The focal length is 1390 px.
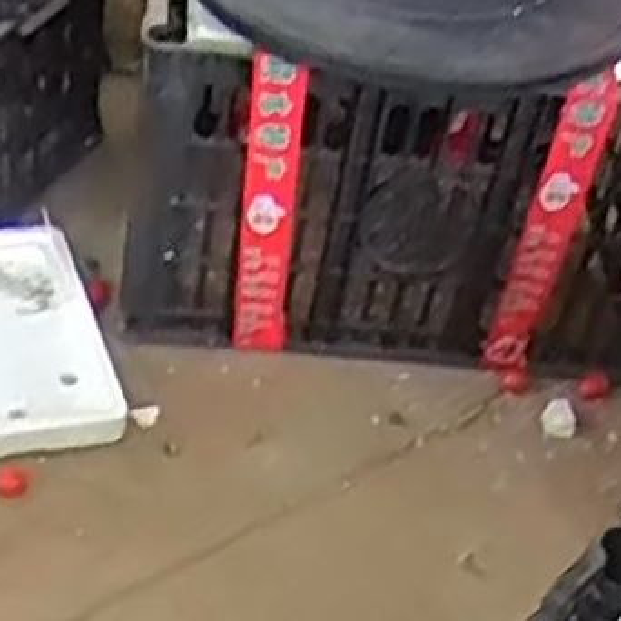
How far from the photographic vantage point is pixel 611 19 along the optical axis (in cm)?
102.5

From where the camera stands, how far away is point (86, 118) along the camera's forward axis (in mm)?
1350

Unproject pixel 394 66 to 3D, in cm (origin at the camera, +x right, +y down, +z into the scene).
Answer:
(6.0, -17.5, 102.3)

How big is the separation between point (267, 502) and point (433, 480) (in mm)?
143

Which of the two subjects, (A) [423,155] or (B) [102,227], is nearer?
(A) [423,155]

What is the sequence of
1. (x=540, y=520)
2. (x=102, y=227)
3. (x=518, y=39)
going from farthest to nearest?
1. (x=102, y=227)
2. (x=540, y=520)
3. (x=518, y=39)

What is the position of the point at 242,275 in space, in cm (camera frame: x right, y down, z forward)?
(-5.7, -2.9, 115.4)

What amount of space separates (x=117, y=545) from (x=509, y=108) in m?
0.441

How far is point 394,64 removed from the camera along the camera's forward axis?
1.023 metres

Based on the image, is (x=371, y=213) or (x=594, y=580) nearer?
(x=594, y=580)

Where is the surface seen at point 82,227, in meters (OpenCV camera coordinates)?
(-0.215, -0.078, 1.310)

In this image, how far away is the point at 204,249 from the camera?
1148 millimetres

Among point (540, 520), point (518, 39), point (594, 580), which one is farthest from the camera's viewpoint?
point (540, 520)

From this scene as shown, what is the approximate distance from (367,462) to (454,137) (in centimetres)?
27.2

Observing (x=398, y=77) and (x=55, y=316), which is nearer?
(x=398, y=77)

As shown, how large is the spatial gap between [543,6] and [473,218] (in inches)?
7.05

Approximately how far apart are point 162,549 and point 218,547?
0.059 m

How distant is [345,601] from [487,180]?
34.5cm

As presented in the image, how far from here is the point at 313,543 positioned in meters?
1.048

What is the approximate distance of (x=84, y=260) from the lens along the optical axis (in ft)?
4.185

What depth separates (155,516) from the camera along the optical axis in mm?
1079

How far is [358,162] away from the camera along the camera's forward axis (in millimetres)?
1096

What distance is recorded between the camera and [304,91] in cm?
104.1
